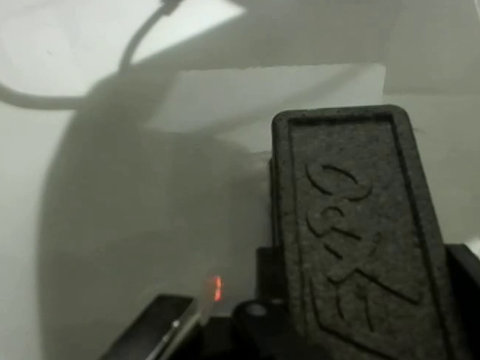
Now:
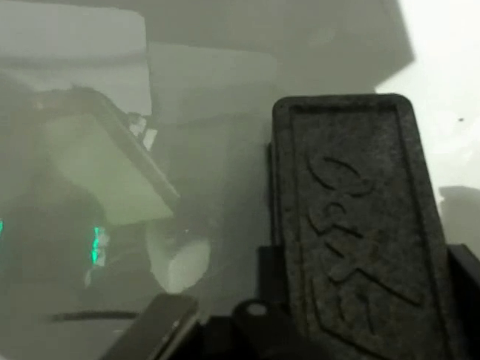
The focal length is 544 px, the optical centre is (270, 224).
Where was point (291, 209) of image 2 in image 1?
moved
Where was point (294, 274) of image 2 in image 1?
on the gripper
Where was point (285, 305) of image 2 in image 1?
on the gripper
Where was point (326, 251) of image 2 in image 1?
moved
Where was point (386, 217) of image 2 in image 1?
moved
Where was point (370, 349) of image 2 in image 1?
moved
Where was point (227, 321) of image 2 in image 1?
on the gripper
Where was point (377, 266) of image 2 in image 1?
moved
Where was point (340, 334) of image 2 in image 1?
moved
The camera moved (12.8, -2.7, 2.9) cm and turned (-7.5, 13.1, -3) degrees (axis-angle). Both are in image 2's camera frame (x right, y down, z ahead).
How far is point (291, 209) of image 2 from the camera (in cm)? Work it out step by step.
In image 1: it moved, so can't triangulate
Estimated depth ~ 16.4 cm
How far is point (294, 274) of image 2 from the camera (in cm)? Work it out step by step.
In image 1: it moves with the camera, so can't triangulate
Estimated depth ~ 15.1 cm
